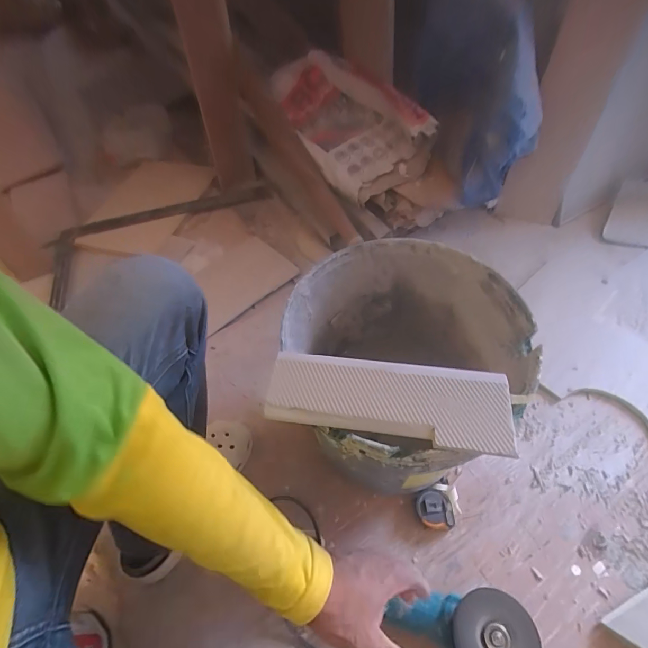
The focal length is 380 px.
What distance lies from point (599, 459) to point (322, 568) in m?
0.59

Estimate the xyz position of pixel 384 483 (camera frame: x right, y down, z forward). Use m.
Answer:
(0.087, 0.229, 0.554)

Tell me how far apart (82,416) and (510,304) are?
0.47m

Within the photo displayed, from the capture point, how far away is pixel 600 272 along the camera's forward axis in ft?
3.07

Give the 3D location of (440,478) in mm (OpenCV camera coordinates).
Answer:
(196, 260, 645)

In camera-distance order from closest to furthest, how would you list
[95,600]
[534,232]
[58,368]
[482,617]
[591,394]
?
[58,368]
[482,617]
[95,600]
[591,394]
[534,232]

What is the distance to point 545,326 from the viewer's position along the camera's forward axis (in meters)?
0.83

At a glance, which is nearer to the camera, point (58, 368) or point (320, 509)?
point (58, 368)

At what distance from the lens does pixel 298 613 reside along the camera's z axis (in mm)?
338

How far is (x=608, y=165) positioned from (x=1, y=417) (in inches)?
56.93

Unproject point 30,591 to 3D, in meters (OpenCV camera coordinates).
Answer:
(-0.234, 0.213, 0.306)

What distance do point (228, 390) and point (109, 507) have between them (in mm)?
502

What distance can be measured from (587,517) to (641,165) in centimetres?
108.4

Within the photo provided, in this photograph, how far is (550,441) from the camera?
706mm

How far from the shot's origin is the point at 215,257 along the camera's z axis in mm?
1049

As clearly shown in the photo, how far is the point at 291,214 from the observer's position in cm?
118.5

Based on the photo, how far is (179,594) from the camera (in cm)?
58.7

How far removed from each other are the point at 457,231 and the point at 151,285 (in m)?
0.85

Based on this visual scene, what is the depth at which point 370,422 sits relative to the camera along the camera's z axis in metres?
0.39

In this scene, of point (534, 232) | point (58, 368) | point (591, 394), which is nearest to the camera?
point (58, 368)

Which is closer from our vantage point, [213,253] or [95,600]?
[95,600]

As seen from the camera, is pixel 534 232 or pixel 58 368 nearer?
pixel 58 368

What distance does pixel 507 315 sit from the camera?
503 mm
